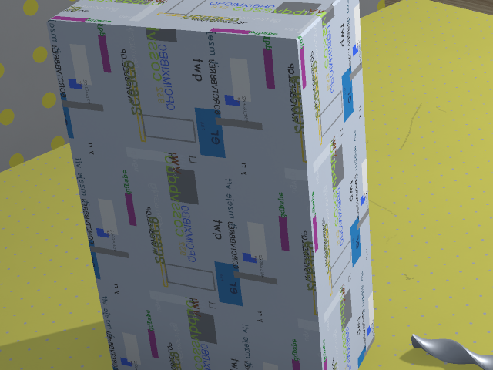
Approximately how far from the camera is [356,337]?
445 mm

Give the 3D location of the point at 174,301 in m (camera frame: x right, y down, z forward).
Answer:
(-0.028, 0.046, 0.427)

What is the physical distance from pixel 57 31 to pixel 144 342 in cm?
13.5

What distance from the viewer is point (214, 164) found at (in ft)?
1.266

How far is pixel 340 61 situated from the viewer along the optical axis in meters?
0.387

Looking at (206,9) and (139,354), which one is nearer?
(206,9)

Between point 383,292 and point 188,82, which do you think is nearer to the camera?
point 188,82

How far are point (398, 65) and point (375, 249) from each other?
0.756 feet

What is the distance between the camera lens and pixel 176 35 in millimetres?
367

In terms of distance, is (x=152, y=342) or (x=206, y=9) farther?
(x=152, y=342)

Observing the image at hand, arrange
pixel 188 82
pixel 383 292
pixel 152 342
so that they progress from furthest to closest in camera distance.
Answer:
pixel 383 292 > pixel 152 342 > pixel 188 82

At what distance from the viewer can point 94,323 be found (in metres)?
0.501

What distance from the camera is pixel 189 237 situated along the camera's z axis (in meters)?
0.408

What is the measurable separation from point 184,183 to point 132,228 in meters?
0.035

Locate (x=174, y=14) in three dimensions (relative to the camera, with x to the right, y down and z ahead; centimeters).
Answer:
(-2.5, -6.0, 38.0)

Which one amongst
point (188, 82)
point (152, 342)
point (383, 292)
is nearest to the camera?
point (188, 82)

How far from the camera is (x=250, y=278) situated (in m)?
0.404

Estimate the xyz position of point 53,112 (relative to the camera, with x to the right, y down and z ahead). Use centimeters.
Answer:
(-12.6, -4.7, 70.7)

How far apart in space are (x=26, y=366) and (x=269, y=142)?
176 mm

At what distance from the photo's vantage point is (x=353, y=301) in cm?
43.5

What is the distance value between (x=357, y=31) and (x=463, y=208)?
18.9 centimetres

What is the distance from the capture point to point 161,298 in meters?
0.429

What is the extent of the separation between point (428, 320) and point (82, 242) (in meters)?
0.190
